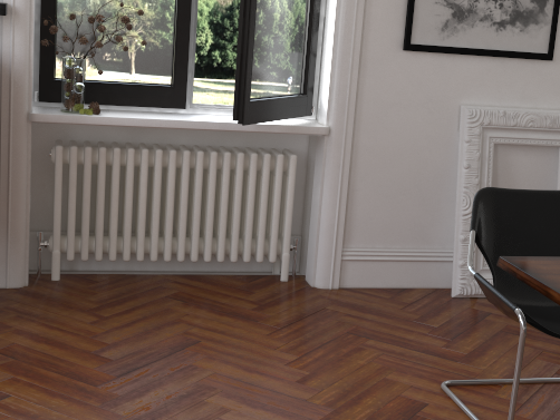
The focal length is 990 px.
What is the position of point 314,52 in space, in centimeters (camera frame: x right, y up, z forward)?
(19, 86, 543)

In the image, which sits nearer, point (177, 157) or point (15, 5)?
point (15, 5)

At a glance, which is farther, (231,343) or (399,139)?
(399,139)

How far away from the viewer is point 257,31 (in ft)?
16.1

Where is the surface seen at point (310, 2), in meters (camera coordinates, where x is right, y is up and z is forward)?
(0.17, 1.12, 5.34)

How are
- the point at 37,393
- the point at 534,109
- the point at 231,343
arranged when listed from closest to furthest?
the point at 37,393, the point at 231,343, the point at 534,109

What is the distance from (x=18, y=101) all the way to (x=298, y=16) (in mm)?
1512

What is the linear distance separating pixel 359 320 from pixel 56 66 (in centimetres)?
205

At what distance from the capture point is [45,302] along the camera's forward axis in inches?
193

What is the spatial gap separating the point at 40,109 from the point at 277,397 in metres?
2.07

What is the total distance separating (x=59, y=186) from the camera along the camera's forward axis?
17.0 feet

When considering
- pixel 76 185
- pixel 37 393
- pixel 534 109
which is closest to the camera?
pixel 37 393

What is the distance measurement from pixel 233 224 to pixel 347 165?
27.7 inches

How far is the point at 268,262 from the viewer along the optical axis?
5781 millimetres

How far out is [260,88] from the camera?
5023 millimetres

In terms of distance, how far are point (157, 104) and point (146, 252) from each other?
2.66ft

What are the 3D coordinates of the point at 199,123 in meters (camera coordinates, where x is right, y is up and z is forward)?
(-0.42, 0.45, 5.11)

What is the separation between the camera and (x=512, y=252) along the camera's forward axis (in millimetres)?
4011

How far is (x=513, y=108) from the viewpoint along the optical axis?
18.1 feet

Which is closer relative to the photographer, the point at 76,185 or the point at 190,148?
the point at 76,185

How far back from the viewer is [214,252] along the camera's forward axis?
5.51 m

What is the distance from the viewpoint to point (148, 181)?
554 centimetres

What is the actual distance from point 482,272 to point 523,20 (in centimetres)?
141
